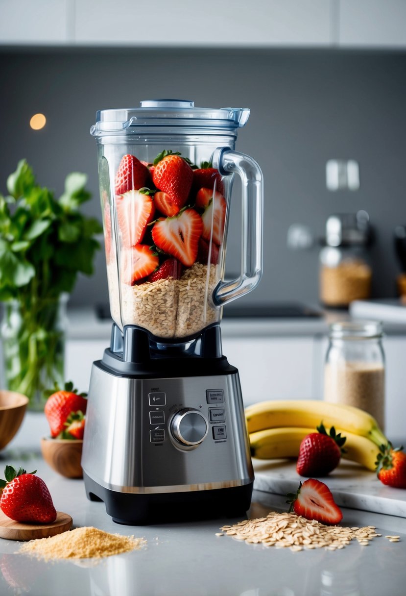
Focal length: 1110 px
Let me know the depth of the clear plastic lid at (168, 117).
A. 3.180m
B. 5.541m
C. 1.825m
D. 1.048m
D.

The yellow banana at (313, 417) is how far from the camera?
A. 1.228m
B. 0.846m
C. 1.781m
A.

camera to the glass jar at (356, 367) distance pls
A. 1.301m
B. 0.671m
A.

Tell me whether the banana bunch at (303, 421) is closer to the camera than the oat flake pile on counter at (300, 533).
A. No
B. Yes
A.

